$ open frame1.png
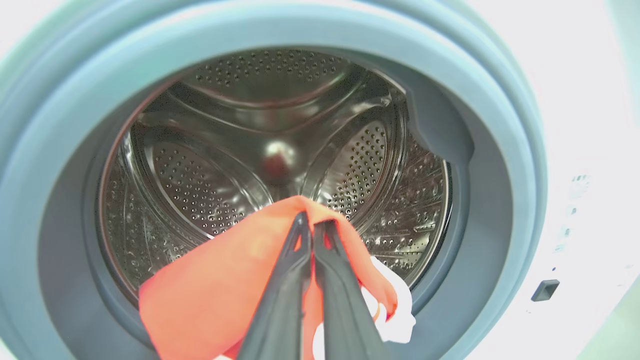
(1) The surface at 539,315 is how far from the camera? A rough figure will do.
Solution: 178 millimetres
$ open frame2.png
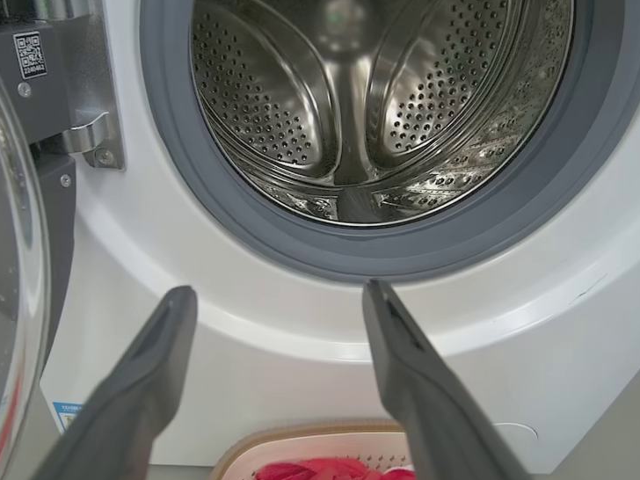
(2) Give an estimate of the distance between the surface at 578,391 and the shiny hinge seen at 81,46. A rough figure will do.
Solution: 503 millimetres
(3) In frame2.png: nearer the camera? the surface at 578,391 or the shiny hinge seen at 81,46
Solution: the shiny hinge seen at 81,46
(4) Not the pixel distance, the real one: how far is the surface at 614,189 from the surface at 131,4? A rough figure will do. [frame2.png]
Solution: 342 millimetres
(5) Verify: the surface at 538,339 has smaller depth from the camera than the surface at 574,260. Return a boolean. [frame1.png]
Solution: false
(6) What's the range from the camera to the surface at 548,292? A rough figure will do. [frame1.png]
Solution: 172 millimetres
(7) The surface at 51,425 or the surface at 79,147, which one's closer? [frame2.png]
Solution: the surface at 79,147
